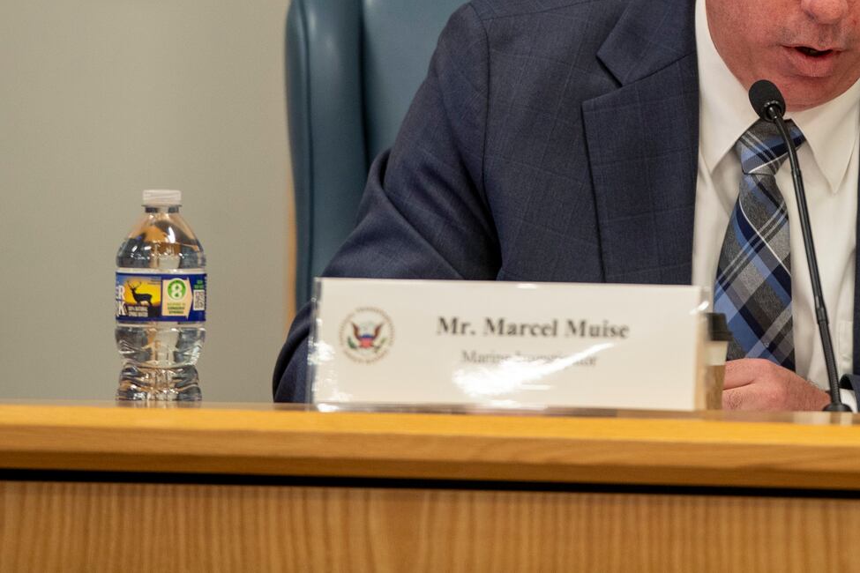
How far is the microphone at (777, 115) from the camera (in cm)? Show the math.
Edges: (762, 81), (844, 410)
True span across the line of sight ≈ 23.4 cm
Span in the image = sqrt((844 - 762)^2 + (410 - 81)^2) = 339 px
Focal length ≈ 8080 px
Depth = focal length * true span / span in the image = 8080 * 23.4 / 339 = 557.7 cm
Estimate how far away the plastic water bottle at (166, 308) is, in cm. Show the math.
Edges: (161, 190), (160, 401)
True span across the line of sight ≈ 15.6 cm
Span in the image = sqrt((161 - 160)^2 + (401 - 190)^2) = 211 px
Depth = focal length * true span / span in the image = 8080 * 15.6 / 211 = 597.4 cm
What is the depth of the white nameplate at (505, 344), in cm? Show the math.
Edges: (310, 341), (699, 349)
True span across the line of sight ≈ 25.8 cm
Span in the image = sqrt((699 - 310)^2 + (349 - 341)^2) = 389 px
Depth = focal length * true span / span in the image = 8080 * 25.8 / 389 = 535.9 cm
